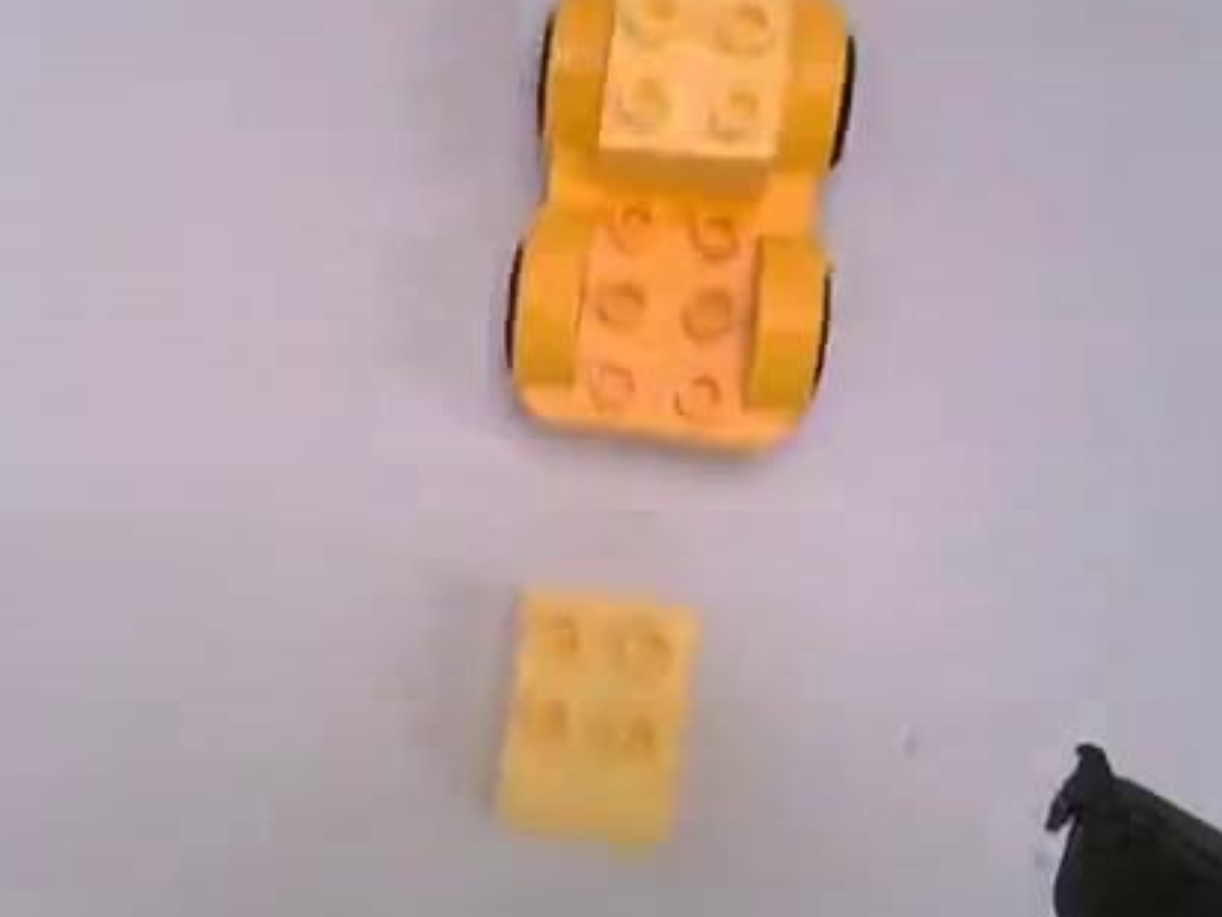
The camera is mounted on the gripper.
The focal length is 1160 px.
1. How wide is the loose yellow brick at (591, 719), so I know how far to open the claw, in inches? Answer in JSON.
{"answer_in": 1.3}
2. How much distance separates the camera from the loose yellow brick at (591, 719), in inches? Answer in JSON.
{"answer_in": 8.3}
